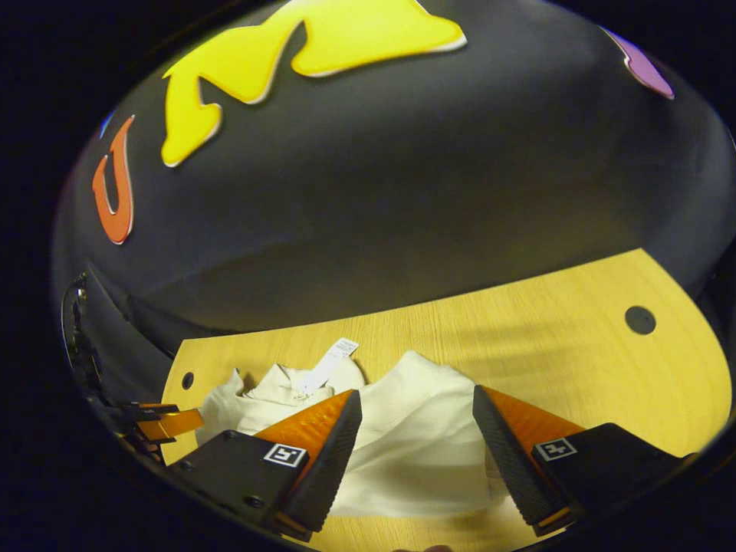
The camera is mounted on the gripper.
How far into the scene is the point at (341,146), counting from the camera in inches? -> 8.5 inches.
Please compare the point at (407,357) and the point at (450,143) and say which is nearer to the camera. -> The point at (450,143).
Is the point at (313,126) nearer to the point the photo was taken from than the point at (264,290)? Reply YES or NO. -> YES.
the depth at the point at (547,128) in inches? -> 6.3 inches.
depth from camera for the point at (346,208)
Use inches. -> 10.7 inches.
